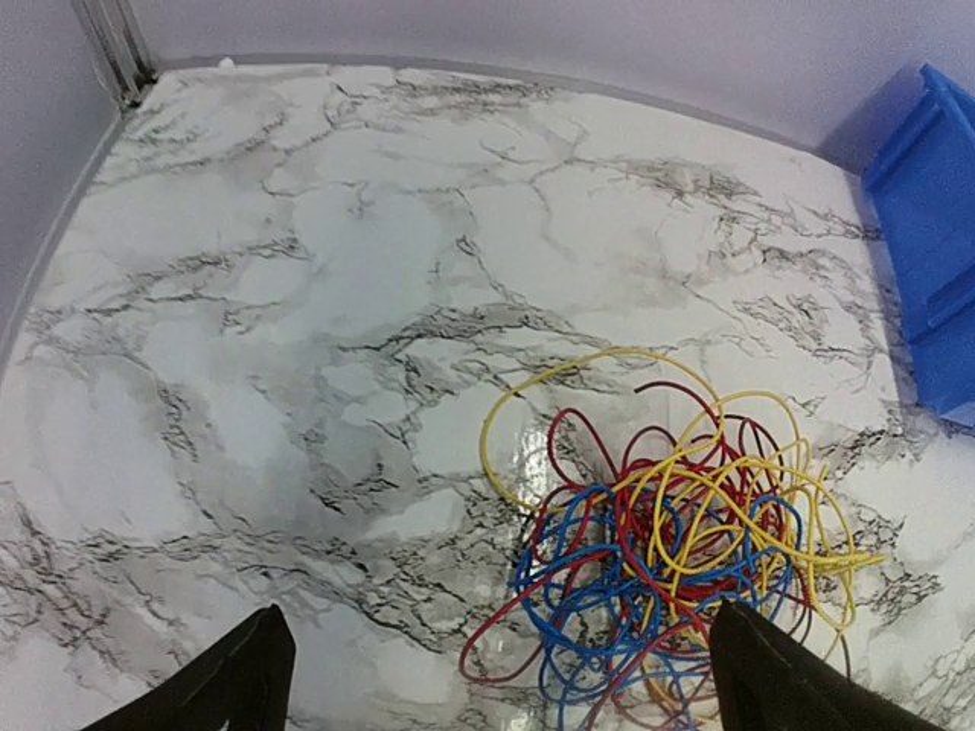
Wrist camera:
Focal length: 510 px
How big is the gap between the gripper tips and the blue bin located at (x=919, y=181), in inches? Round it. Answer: Roughly 15 inches.
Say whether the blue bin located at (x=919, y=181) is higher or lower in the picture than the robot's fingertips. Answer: Higher.
